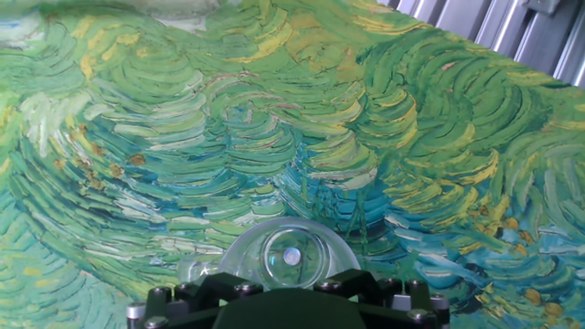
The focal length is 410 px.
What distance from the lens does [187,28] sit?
38.5cm

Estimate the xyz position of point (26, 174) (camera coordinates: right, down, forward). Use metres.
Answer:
(-0.247, 0.012, 0.380)

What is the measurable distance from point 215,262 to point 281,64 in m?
0.191

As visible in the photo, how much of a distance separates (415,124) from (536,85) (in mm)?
117

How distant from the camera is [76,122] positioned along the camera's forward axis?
0.383m

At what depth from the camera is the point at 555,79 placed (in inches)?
15.01

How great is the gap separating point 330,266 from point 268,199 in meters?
0.081

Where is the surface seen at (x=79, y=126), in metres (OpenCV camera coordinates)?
(-0.199, -0.031, 0.382)

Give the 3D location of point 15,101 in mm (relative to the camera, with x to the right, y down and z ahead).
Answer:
(-260, -54, 384)

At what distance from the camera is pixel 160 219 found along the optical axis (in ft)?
1.233

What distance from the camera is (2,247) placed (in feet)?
1.232

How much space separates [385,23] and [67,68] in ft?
0.977

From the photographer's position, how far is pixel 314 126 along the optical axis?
0.380 metres

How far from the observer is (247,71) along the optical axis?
0.383 metres

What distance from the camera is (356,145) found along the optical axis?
0.379 m

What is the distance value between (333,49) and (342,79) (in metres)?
0.029

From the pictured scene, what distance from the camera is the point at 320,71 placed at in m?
0.383

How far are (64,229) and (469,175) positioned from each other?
37.1 cm
